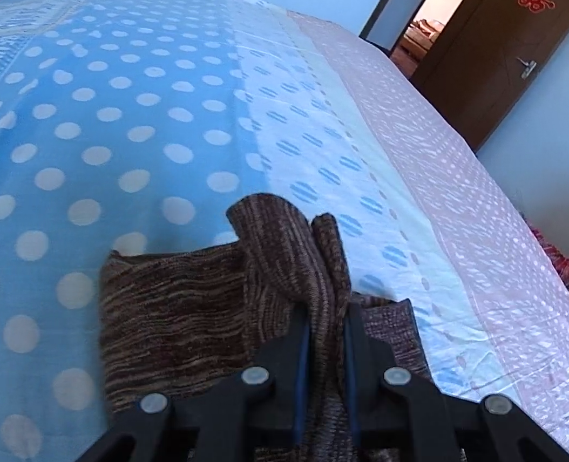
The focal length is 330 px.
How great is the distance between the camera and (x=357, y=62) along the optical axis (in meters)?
0.78

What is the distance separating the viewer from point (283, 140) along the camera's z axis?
404 mm

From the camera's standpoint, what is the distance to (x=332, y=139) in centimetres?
45.4

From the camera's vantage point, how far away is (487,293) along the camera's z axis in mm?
366

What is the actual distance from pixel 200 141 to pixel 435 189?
0.37 meters

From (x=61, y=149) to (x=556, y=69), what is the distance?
2468 millimetres

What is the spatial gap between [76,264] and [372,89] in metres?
0.67

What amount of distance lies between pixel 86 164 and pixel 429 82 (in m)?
2.79

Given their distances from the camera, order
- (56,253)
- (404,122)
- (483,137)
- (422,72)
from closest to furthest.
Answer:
(56,253), (404,122), (483,137), (422,72)

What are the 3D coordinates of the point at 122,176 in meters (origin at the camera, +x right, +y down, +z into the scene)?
(-0.156, -0.051, 0.287)

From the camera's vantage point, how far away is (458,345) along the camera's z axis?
29.5 centimetres

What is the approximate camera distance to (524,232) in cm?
53.6

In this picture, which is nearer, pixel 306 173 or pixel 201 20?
pixel 306 173

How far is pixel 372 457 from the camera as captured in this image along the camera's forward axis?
0.09 m

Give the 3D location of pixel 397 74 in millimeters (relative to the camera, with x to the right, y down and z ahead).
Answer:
(339, -488, 899)

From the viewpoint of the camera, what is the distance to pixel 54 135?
0.28m

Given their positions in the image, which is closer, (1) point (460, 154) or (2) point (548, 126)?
(1) point (460, 154)

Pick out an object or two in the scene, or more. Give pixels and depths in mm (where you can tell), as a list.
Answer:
- garment [173,314]
- brown door [524,44]: 1528 mm
- bed [119,120]: 331 mm
- pink strip [443,184]: 508 mm
